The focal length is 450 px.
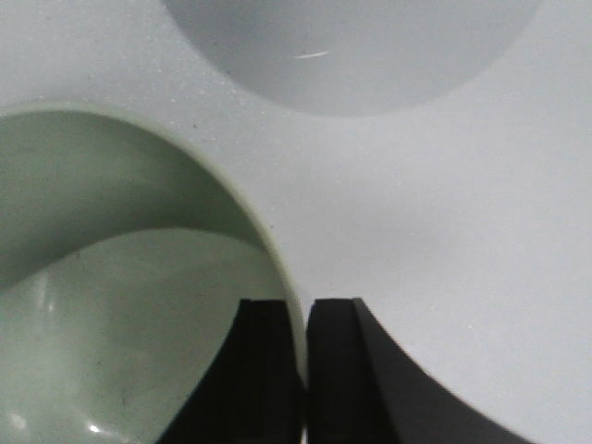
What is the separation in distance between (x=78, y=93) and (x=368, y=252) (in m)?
0.137

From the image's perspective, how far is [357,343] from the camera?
9.5cm

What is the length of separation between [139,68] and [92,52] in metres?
0.021

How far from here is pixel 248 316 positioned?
104 mm

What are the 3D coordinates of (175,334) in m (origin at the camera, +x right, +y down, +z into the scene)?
(-0.042, 0.044, 0.162)

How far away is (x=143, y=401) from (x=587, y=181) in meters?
0.191

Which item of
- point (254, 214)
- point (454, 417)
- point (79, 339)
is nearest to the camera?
point (454, 417)

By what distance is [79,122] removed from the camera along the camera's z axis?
131 mm

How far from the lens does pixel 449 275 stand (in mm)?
187

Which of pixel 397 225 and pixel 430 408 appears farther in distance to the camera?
pixel 397 225

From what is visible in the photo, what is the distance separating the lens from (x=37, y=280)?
160mm

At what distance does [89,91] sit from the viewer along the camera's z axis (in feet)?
0.627

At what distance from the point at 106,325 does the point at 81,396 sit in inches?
0.95

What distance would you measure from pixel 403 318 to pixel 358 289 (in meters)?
0.022

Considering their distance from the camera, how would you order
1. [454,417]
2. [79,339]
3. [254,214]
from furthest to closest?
[254,214], [79,339], [454,417]

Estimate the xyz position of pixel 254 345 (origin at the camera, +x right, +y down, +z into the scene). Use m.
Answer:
(-0.008, 0.027, 0.092)

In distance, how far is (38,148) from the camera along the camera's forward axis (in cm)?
13.3

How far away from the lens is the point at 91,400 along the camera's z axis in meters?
0.156

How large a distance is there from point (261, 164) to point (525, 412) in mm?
147

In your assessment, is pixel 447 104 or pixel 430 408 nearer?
pixel 430 408

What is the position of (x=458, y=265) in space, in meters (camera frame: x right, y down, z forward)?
(0.068, 0.022, 0.187)

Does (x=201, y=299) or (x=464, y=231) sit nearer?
(x=201, y=299)

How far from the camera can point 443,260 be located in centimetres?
18.7
